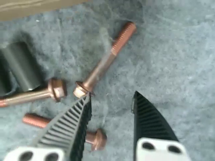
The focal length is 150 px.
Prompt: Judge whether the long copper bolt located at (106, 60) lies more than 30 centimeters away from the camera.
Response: no

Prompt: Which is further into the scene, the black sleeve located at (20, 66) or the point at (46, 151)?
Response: That's the black sleeve located at (20, 66).

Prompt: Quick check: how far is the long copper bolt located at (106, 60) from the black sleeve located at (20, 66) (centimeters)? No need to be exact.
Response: It comes to 7 centimeters.

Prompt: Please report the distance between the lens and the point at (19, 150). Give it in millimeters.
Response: 73 millimeters or so.

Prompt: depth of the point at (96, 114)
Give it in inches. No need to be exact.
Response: 6 inches, roughly.

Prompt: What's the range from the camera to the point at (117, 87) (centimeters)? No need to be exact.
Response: Estimated at 15 centimeters.

